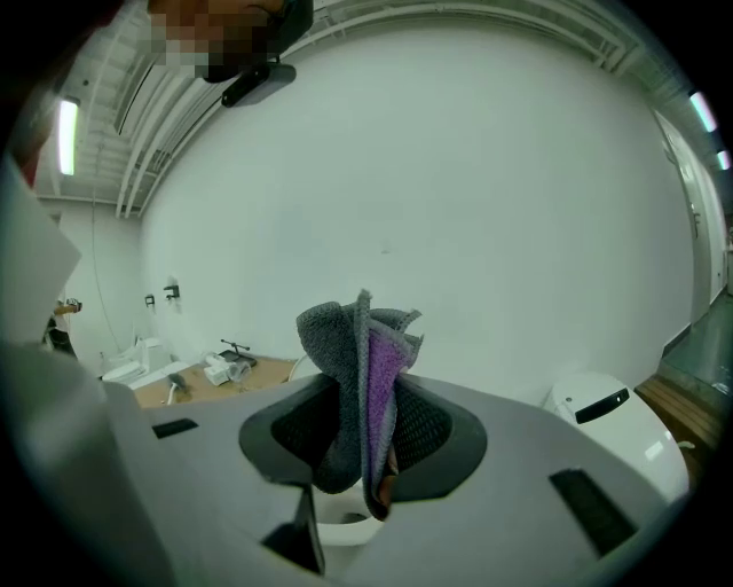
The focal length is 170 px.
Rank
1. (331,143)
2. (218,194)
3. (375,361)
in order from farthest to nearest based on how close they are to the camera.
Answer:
(218,194) > (331,143) > (375,361)

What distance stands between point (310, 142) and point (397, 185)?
44.5cm

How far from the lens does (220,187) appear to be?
29.14 inches

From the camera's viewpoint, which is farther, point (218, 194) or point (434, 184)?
point (218, 194)

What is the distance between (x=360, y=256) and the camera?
0.566 m

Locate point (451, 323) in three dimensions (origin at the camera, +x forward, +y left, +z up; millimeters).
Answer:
(508, -266, -106)

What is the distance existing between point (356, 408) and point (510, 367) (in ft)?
2.097

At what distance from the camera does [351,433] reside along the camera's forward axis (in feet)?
0.291

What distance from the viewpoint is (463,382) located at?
0.506 metres

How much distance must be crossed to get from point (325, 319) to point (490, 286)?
549 mm

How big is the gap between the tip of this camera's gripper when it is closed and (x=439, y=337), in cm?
48.8

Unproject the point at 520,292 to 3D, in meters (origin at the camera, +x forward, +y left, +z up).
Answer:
(0.440, -0.483, -0.008)

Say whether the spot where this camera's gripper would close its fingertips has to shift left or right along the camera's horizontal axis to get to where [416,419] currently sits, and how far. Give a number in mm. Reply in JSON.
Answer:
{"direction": "right", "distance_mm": 32}

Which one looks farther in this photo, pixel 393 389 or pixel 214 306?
pixel 214 306

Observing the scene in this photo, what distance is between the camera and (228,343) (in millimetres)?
734

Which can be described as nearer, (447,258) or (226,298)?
(447,258)

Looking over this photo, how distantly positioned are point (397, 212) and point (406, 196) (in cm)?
6.1

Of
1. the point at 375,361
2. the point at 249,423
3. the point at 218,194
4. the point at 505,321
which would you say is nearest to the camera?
the point at 249,423

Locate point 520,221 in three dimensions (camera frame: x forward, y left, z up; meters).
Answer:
(0.422, -0.489, 0.219)

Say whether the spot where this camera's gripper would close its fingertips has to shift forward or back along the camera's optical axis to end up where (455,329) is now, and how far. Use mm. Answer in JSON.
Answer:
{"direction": "forward", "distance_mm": 399}

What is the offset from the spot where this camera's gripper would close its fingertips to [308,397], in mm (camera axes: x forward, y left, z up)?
(-35, 21, 2)

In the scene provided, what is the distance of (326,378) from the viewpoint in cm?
9.5

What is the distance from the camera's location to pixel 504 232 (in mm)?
442

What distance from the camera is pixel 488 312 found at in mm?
473

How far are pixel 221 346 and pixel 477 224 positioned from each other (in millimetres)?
1356

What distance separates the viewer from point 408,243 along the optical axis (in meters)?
0.525

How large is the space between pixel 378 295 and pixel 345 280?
0.125 metres
